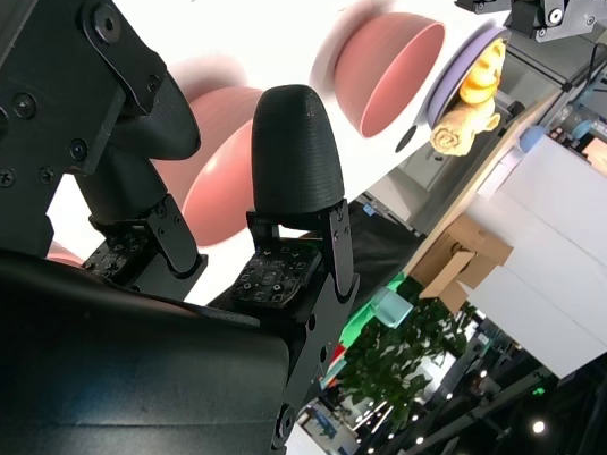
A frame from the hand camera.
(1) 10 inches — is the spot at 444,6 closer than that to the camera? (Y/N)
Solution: N
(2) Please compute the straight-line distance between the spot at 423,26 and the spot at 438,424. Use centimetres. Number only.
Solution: 528.7
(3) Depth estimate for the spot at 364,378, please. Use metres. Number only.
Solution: 3.659
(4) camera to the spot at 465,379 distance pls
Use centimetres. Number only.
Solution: 478.9
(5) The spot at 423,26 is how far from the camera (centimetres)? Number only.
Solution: 36.8
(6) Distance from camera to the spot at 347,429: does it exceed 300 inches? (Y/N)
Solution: N
